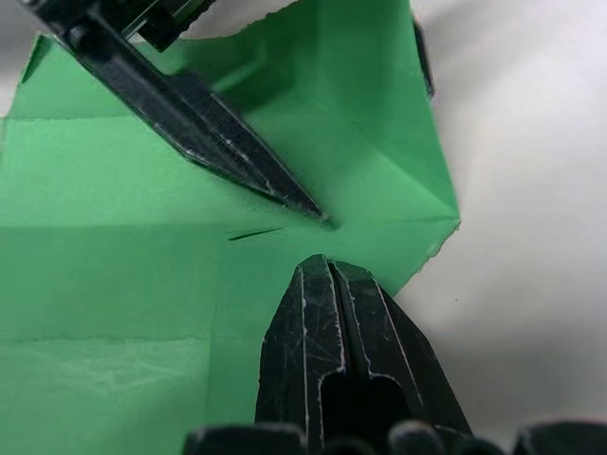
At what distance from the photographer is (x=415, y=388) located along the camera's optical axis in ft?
0.190

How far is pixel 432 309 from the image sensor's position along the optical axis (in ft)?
0.328

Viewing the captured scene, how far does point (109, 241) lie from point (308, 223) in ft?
0.195

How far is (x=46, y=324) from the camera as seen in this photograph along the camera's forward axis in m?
0.099

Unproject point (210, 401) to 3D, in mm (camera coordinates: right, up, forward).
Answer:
(-23, -43, 90)

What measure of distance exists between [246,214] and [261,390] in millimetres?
62

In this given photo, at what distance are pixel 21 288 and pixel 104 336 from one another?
0.098 feet

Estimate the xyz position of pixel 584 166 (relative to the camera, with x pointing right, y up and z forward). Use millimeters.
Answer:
(90, 19, 117)

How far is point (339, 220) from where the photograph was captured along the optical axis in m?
0.110

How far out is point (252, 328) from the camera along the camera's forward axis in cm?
9.6

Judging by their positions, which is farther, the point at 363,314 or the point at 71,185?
the point at 71,185

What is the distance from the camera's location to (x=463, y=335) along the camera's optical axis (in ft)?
0.316

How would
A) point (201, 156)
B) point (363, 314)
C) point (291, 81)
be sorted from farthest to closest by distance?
point (291, 81) → point (201, 156) → point (363, 314)

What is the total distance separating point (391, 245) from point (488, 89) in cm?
7.1

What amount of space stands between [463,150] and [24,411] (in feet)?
0.465

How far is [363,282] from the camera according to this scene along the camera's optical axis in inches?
3.08

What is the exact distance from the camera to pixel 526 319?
97 mm

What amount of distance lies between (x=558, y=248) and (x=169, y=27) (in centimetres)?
13.5

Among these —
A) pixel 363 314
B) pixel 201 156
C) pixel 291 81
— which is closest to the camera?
pixel 363 314

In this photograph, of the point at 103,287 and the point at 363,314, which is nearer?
the point at 363,314

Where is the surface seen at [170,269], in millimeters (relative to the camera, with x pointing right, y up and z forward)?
(-38, -13, 105)

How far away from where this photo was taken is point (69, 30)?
93 millimetres

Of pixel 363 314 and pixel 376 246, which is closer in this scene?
pixel 363 314
